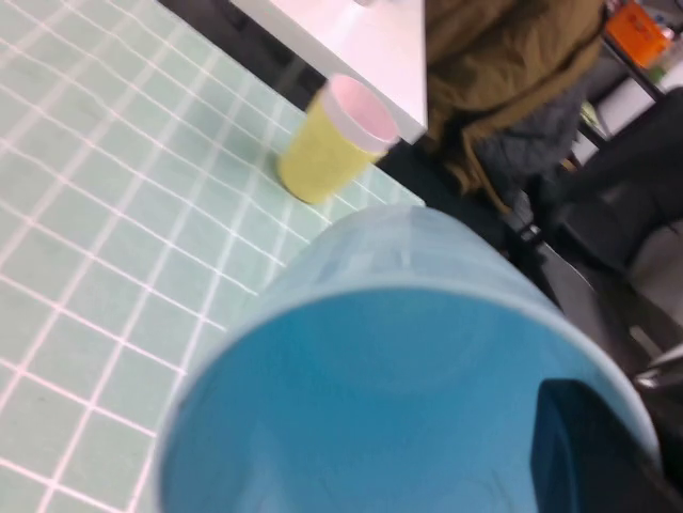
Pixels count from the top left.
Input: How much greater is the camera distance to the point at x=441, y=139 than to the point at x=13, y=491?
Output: approx. 1.44 metres
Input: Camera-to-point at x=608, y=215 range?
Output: approx. 2.64 metres
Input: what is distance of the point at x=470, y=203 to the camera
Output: approx. 1.77 metres
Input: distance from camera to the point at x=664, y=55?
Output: approx. 2.98 metres
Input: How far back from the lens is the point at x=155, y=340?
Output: approx. 0.40 metres
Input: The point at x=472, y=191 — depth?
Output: approx. 1.79 metres
